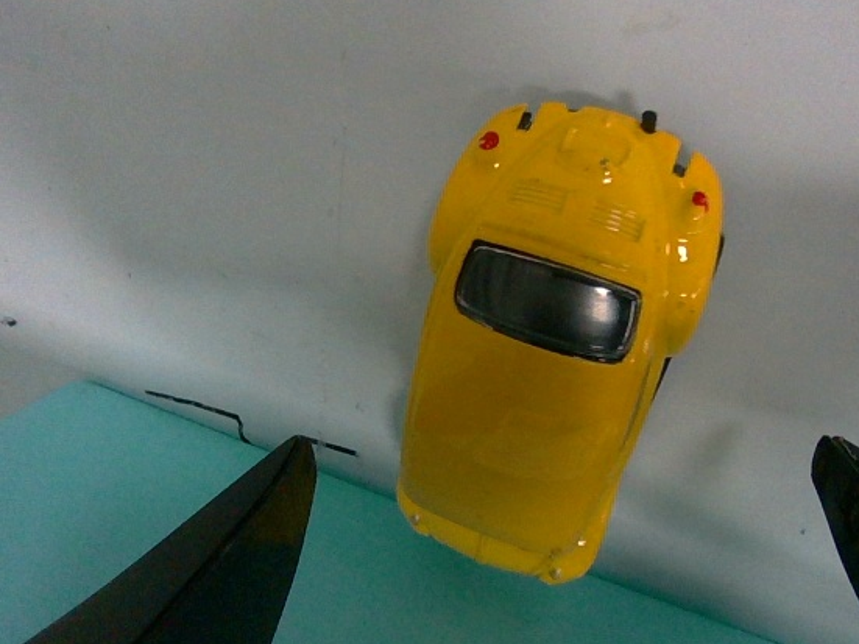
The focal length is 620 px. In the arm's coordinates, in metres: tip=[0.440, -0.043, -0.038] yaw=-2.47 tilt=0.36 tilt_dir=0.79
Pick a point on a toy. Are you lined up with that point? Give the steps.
Toy: at (577, 240)
Going straight down, the gripper lands at: (552, 442)
Error right in the picture ≈ 0.000 m
Error up in the picture ≈ 0.033 m
Picture right, in the arm's axes = (cos(yaw), sin(yaw)) = (cos(-2.47), sin(-2.47)) = (-0.783, -0.622)
Picture up, in the arm's axes = (-sin(yaw), cos(yaw)) = (0.622, -0.783)
Move = error right · picture right + error up · picture up = 0.000 · (-0.783, -0.622) + 0.033 · (0.622, -0.783) = (0.021, -0.026) m
New position = tip + move = (0.440, -0.043) + (0.021, -0.026) = (0.461, -0.069) m
Length of the move = √(0.021² + (-0.026)²) = 0.033 m
Lined up (within 0.02 m)? 0.033 ≥ 0.02, so no
